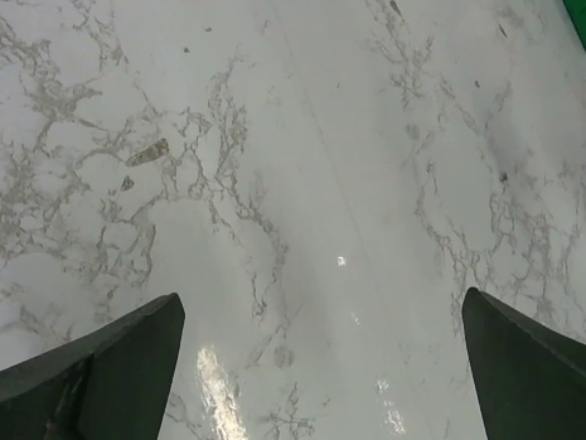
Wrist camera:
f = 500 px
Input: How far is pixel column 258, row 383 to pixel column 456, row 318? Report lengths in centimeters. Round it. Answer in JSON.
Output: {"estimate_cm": 15}
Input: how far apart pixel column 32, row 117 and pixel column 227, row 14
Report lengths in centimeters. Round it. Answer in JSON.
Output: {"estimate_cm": 14}
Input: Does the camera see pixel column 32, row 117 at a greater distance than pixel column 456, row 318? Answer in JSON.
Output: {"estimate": false}
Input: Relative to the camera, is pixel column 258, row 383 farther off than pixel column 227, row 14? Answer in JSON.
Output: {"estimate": false}
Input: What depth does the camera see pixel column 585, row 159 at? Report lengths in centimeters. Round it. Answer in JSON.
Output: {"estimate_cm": 46}
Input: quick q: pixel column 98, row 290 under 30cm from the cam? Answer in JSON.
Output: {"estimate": true}
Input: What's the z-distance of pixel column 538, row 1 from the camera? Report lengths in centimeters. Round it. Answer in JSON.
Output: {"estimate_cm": 50}
